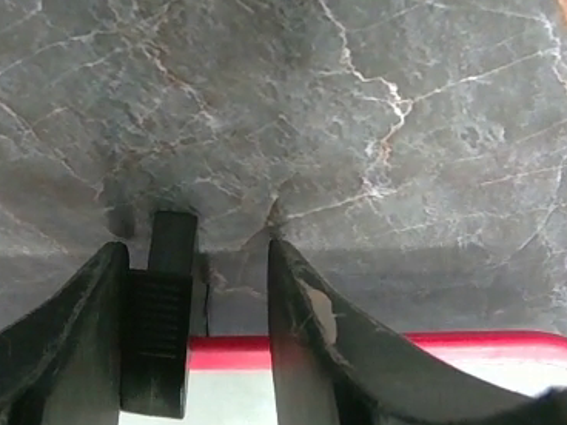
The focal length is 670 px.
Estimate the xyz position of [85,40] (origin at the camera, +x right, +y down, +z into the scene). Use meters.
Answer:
(-0.030, -0.026, 0.096)

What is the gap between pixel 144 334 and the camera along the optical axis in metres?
0.13

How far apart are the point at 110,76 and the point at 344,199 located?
5.6cm

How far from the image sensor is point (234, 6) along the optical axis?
3.66 inches

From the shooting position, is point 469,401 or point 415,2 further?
point 415,2

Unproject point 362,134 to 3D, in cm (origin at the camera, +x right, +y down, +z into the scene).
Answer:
(1.4, -1.4, 12.0)

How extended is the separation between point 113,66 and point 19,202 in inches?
1.83

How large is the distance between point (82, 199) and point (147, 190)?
0.55 inches

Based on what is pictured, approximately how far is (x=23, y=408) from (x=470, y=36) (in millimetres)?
79

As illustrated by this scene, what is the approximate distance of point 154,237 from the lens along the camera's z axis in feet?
0.45

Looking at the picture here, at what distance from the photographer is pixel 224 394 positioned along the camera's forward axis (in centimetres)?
14.8

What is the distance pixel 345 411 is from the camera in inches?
2.63

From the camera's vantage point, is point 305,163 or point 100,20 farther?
point 305,163

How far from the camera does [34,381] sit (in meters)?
0.07

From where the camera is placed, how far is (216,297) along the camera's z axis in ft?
0.57

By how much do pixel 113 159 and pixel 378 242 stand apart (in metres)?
0.06

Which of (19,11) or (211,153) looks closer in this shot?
(19,11)

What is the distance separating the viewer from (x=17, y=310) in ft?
0.58

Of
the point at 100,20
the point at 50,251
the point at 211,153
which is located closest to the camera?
the point at 100,20

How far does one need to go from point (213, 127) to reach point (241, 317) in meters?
0.08

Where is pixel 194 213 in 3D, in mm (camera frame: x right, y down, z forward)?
(-19, 0, 139)

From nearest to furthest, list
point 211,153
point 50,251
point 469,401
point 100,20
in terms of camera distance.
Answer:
point 469,401 < point 100,20 < point 211,153 < point 50,251

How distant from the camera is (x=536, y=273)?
6.70 inches
